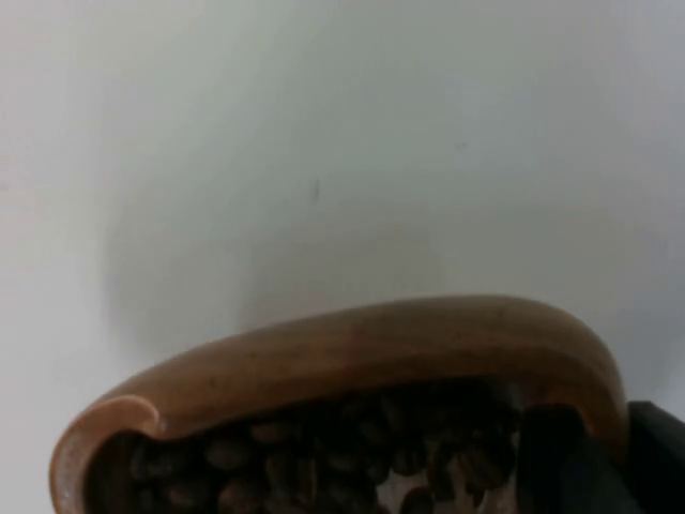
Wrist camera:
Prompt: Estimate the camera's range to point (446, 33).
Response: Approx. 13.4 cm

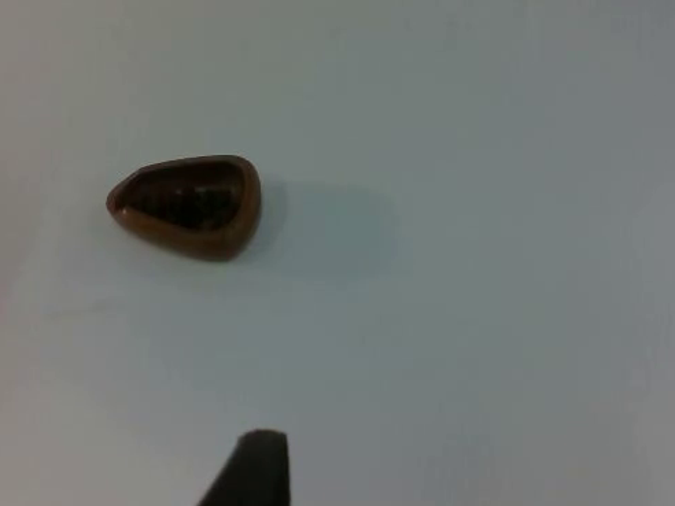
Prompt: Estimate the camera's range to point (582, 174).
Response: Approx. 54.7 cm

